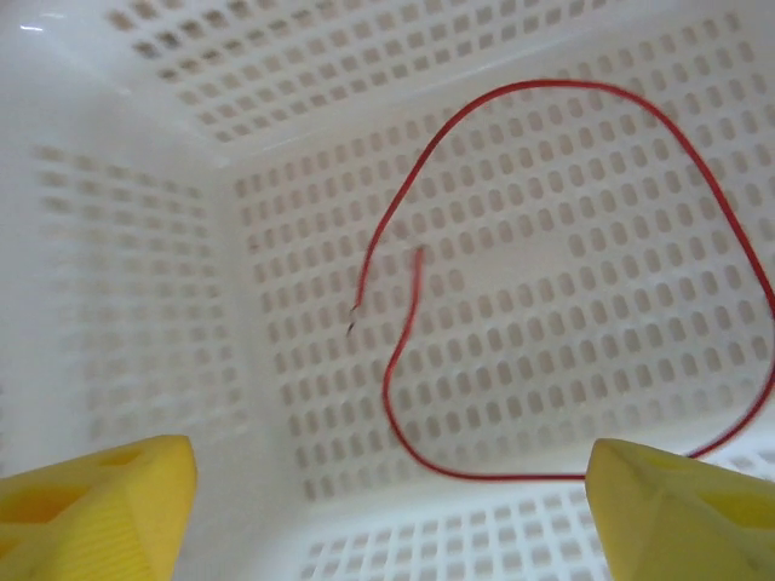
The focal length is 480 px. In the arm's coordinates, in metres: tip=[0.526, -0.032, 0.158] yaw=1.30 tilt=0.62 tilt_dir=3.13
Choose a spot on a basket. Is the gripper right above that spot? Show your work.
Basket: pixel (133, 315)
Where the gripper would land: (440, 399)
Gap right in the image ≈ -0.115 m
Gap up in the image ≈ 0.034 m
Image right, in the arm's axes = (cos(yaw), sin(yaw)) = (cos(1.30), sin(1.30)) = (0.267, 0.964)
Image up, in the arm's axes = (-sin(yaw), cos(yaw)) = (-0.964, 0.267)
Move = gap right * image right + gap up * image up = -0.115 * (0.267, 0.964) + 0.034 * (-0.964, 0.267) = (-0.063, -0.102) m
Target = tip + move = (0.526, -0.032) + (-0.063, -0.102) = (0.463, -0.134) m
Distance to move = sqrt((-0.063)^2 + (-0.102)^2) = 0.120 m
Lined up (within 0.02 m)? 0.120 >= 0.02, so no
